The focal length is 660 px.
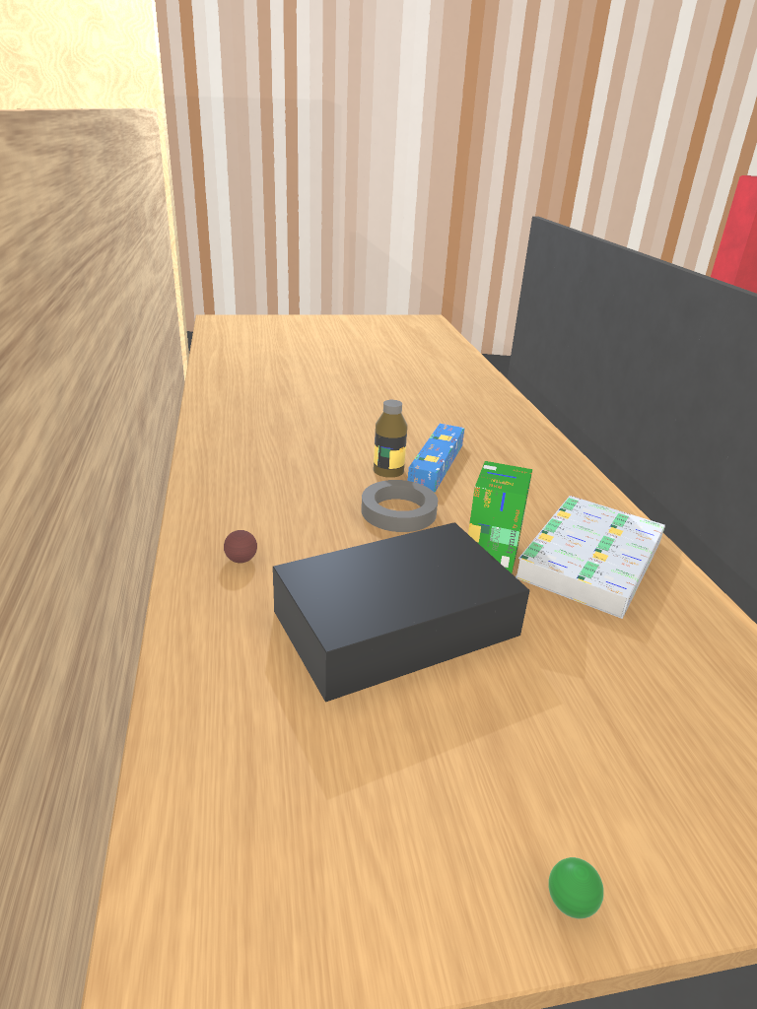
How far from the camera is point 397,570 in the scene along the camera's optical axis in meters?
0.752

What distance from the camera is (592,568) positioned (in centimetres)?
83.7

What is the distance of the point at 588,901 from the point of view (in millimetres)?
476

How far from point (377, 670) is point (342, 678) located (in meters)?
0.039

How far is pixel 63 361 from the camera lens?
2.172ft

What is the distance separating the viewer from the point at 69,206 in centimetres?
71.9

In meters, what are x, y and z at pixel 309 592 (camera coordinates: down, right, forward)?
(0.094, -0.073, 0.708)

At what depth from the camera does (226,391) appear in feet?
4.523

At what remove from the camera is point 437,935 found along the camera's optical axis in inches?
18.92

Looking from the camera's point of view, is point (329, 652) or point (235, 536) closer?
point (329, 652)

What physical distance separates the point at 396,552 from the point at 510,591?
0.140 metres

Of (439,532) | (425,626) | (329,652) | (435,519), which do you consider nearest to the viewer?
(329,652)

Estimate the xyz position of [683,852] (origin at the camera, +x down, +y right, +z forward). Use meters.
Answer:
(0.287, 0.251, 0.545)

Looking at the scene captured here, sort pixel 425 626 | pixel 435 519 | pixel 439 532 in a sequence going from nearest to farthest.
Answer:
1. pixel 425 626
2. pixel 439 532
3. pixel 435 519

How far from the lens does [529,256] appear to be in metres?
1.955

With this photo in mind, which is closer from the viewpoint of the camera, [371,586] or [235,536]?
[371,586]

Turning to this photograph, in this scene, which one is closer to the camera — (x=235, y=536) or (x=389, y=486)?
(x=235, y=536)

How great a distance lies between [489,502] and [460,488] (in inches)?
9.71

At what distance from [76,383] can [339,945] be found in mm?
582

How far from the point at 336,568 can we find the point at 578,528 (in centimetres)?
36.7

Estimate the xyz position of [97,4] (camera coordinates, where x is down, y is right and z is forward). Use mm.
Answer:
(-1204, -677, 1595)

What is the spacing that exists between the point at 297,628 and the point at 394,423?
17.41 inches

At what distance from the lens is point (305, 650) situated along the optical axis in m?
0.695
